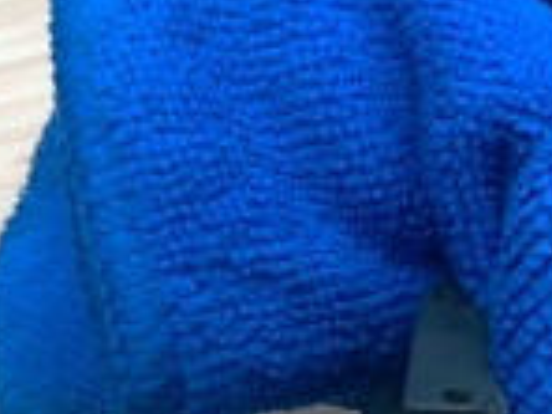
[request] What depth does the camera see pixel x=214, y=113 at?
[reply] 9.8 cm
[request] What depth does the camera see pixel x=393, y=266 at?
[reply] 9.8 cm
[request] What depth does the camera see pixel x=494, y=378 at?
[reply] 7.9 cm
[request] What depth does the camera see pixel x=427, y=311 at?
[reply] 9.1 cm
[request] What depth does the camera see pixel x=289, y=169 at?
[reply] 9.8 cm
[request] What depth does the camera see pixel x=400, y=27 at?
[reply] 9.7 cm
